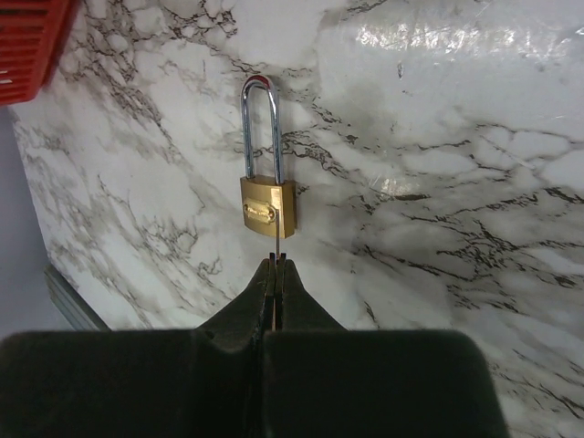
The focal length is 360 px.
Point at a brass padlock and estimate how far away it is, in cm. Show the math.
Location: (266, 195)
Edges: (264, 75), (269, 235)
Size in the image = √((269 − 264)² + (235 − 75)²) = 160 px
Actual size ≈ 7.3 cm
Distance from the camera = focal length × actual size / size in the image = 360 × 7.3 / 160 = 16.4 cm
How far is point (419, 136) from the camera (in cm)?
12.5
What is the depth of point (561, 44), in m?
0.094
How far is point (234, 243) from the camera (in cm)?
21.6
